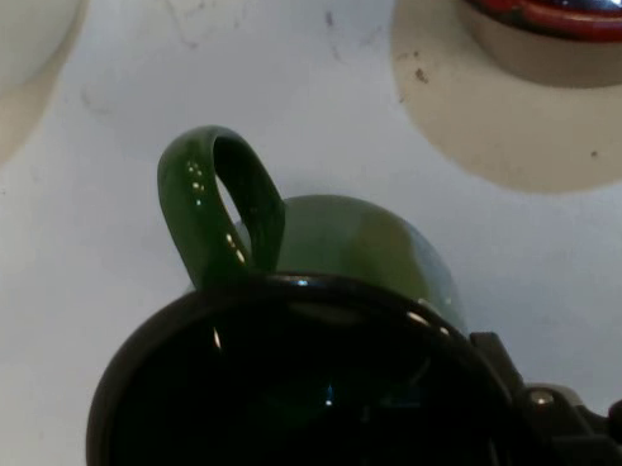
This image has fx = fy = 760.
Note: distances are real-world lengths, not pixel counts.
How far is it from point column 61, row 232 over to point column 152, row 81?
=> 66 mm
Is it point column 596, row 247 or point column 152, row 81 that's closer to the camera?
=> point column 596, row 247
Tell me the distance from the camera to point column 57, row 191.
=> 289 mm
what's the real distance point column 231, row 89 to point column 57, row 191
=> 77 mm
Point column 4, row 182 — depth?
=> 295 mm
Distance from camera to point column 231, row 89: does it exceed 600 mm?
=> no
